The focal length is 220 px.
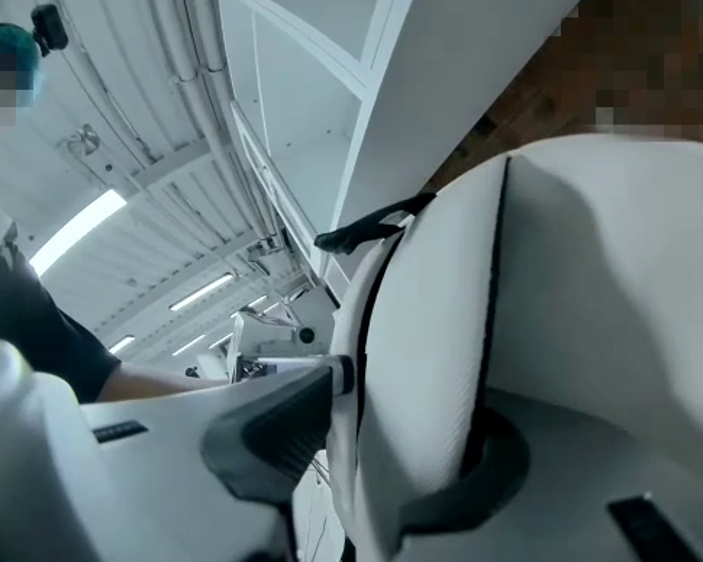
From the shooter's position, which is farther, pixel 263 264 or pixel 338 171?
pixel 263 264

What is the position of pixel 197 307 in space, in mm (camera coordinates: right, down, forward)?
(-2933, 547, 3793)

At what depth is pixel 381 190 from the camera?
34.9 centimetres

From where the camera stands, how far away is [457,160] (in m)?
0.409

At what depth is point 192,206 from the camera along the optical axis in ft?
7.160

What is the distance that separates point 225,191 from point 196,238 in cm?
89.2

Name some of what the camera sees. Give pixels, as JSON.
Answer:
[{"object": "backpack", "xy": [605, 290]}]

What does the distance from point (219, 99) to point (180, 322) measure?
4.058 metres

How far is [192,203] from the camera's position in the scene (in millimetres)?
2142

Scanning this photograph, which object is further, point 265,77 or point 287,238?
point 287,238

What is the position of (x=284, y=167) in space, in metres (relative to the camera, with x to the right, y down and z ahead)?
(-0.188, -0.309, 0.548)

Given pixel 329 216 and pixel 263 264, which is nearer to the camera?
pixel 329 216

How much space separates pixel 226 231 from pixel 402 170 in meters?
3.440

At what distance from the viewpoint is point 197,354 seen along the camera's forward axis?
4.062 m

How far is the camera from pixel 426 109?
186mm

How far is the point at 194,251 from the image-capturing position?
2.954 m

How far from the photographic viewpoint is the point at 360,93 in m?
0.150

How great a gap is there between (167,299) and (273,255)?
1.926 m
